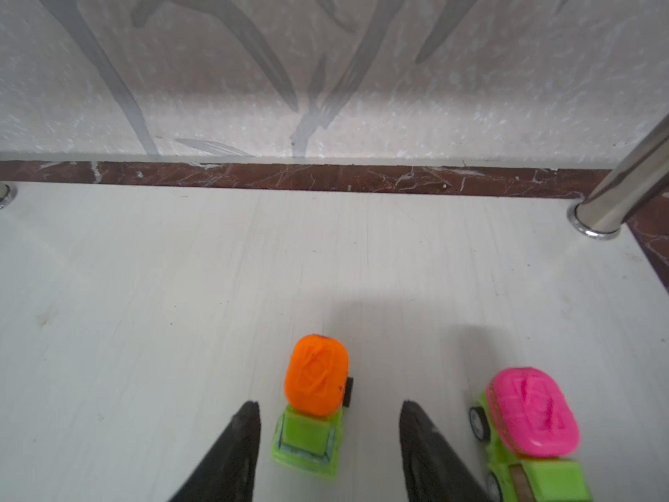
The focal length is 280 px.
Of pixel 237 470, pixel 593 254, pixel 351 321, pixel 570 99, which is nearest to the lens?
pixel 237 470

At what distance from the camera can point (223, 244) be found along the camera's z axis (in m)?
0.196

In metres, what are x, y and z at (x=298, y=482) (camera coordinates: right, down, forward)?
(-0.016, 0.097, 0.125)

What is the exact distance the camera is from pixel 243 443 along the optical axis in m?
0.075

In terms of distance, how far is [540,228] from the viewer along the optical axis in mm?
198

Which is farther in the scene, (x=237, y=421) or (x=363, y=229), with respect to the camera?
(x=363, y=229)

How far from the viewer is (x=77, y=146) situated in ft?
1.262

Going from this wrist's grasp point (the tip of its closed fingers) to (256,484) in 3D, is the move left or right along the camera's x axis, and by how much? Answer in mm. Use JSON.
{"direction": "left", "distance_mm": 31}

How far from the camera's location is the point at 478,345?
156mm

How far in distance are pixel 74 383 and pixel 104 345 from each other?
21 mm

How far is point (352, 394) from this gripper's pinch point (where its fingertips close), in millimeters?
54

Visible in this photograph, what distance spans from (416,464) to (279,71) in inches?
12.97

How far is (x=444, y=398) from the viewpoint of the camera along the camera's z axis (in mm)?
142

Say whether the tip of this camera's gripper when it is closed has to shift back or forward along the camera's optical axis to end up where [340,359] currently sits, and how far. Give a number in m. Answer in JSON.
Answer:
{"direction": "forward", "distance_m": 0.026}

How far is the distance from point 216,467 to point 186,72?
0.355 m

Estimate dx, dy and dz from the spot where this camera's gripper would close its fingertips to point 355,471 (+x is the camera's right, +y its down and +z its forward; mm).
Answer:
(13, 42, 33)

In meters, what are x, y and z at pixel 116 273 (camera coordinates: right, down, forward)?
(-0.147, 0.014, 0.185)

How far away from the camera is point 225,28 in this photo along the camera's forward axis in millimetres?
270

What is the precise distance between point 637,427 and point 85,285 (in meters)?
0.313

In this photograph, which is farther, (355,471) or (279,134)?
(279,134)

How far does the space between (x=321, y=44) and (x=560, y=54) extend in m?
0.226

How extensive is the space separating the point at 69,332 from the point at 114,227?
75 mm

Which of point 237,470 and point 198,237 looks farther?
point 198,237

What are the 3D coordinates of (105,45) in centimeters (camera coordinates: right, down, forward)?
(-23.6, -19.9, 28.6)

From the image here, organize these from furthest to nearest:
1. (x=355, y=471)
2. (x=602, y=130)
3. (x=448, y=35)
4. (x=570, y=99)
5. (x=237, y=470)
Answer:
(x=602, y=130) → (x=570, y=99) → (x=448, y=35) → (x=355, y=471) → (x=237, y=470)

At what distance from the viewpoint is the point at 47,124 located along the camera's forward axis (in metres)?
0.361

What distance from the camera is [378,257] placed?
0.617 ft
